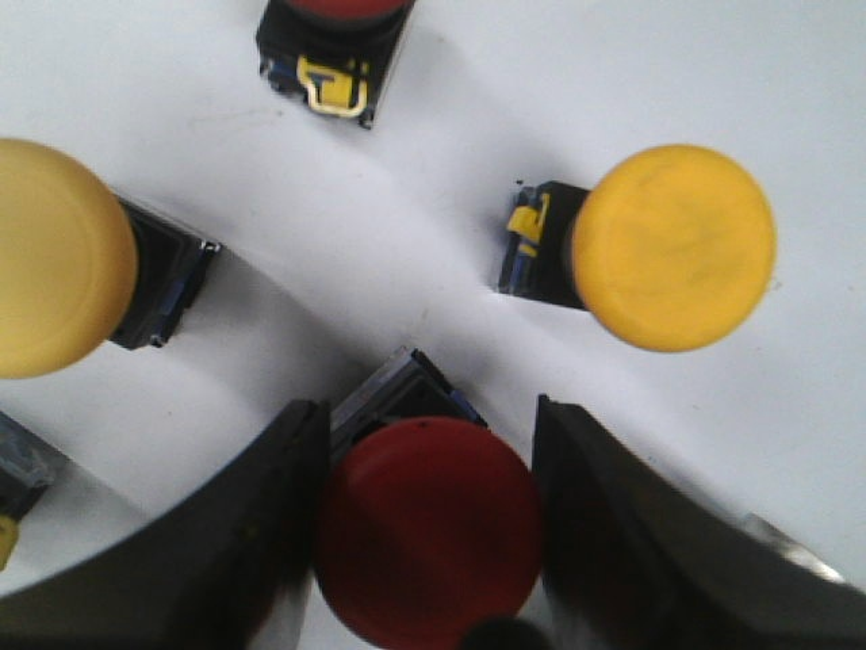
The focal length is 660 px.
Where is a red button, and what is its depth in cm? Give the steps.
Position in the image: (426, 532)
Edge pixels: (318, 532), (540, 532)
Apparent span = 540 − 318 = 222 px
True span ≈ 3.8 cm
Distance from the camera = focal length × true span ÷ apparent span = 660 × 3.8 ÷ 222 = 11.3 cm
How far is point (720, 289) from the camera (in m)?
0.122
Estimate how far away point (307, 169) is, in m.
0.184
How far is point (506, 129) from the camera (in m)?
0.191
